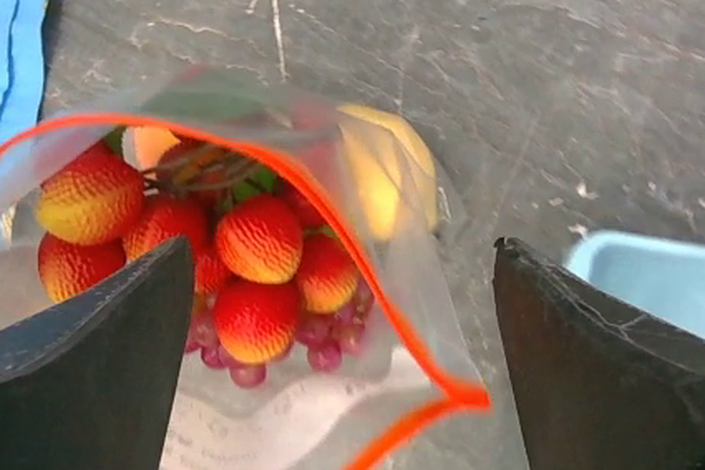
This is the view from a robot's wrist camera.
What does the food at (90, 205) measure across? 1.4 inches.
i need the depth for the bag 10.2 inches.
How distant is the food at (90, 205) from the bag at (271, 440)? 4.6 inches.
What is the depth value of the food at (90, 205)? 9.3 inches.
